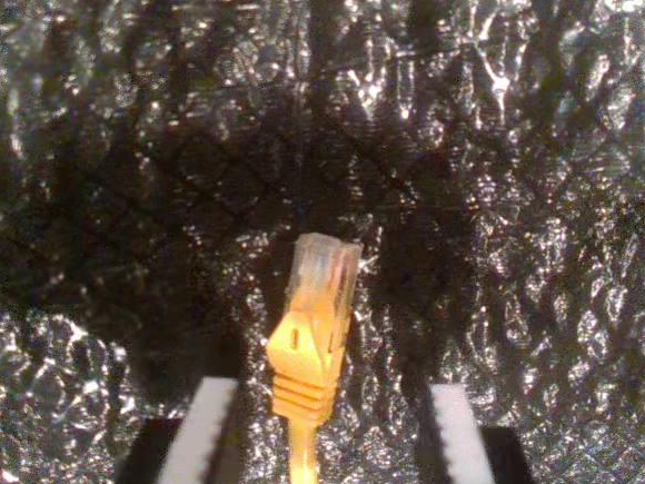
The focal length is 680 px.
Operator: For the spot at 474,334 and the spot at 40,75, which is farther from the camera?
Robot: The spot at 474,334
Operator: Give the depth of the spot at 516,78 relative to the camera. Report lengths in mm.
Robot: About 125 millimeters
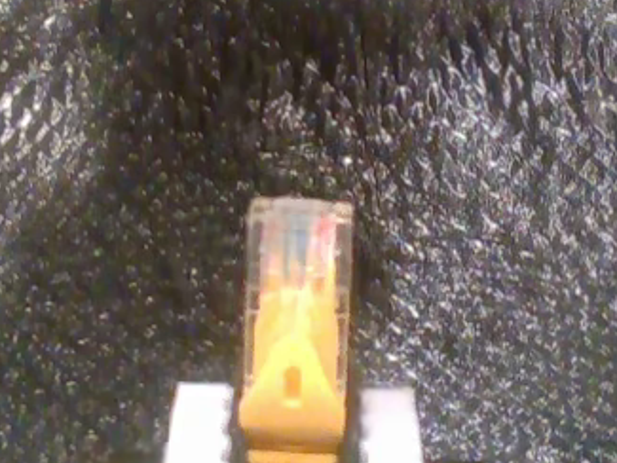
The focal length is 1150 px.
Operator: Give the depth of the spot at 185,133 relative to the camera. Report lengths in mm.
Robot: About 436 millimeters
